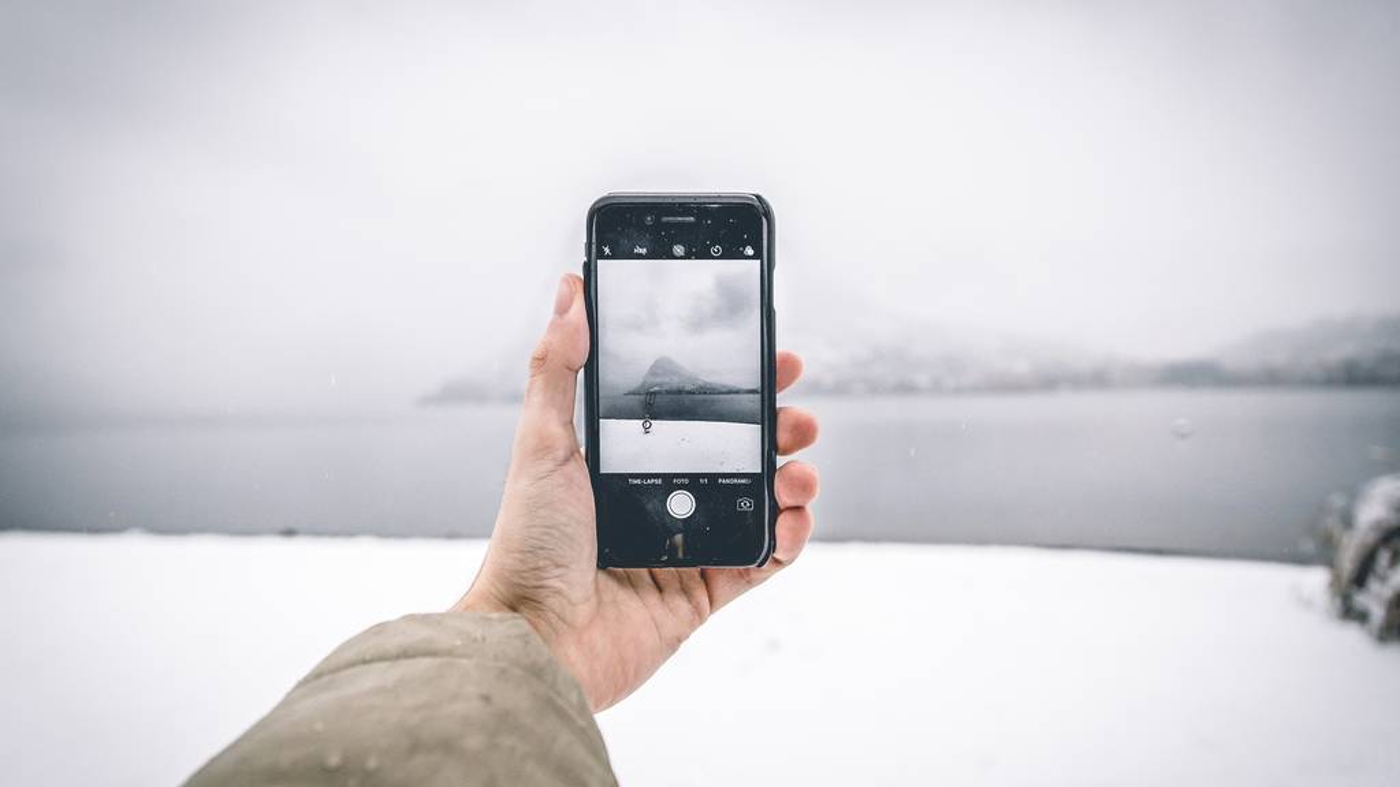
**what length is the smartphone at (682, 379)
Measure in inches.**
about 5.5 inches

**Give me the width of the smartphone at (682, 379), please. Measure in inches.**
about 2.7 inches

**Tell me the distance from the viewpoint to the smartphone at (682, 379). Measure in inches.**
about 11.5 inches

